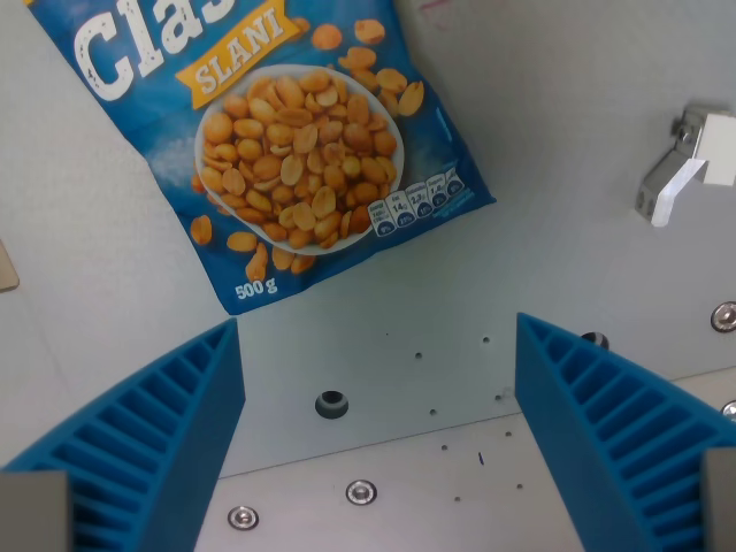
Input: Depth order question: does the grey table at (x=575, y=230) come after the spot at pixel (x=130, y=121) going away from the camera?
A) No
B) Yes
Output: B) Yes
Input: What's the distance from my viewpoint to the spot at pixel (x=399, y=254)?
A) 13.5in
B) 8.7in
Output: A) 13.5in
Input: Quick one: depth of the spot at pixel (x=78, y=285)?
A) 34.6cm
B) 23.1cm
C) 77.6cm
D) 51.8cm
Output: A) 34.6cm
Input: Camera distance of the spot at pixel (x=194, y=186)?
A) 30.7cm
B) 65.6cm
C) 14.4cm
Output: A) 30.7cm
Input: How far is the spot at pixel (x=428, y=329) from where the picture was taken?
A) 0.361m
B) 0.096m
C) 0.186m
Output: A) 0.361m
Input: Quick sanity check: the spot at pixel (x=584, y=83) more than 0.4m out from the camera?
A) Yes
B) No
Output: B) No
